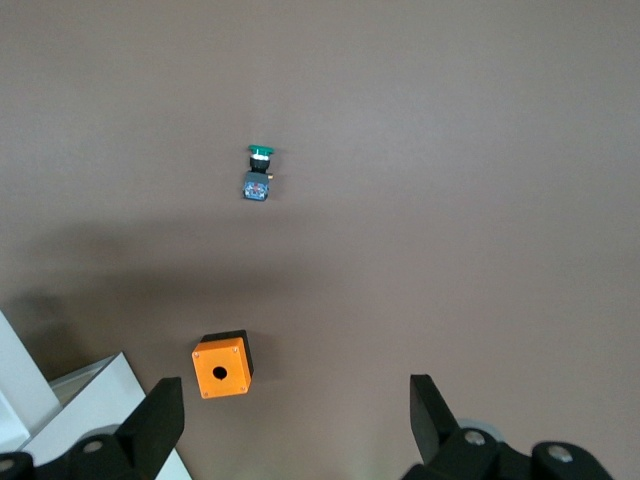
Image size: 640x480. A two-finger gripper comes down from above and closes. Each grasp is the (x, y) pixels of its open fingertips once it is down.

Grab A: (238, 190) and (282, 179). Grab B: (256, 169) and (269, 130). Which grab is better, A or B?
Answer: A

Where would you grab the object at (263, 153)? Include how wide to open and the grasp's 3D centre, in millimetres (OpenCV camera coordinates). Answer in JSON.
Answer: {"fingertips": [[242, 169], [280, 176]], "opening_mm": 58, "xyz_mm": [-92, -103, 585]}

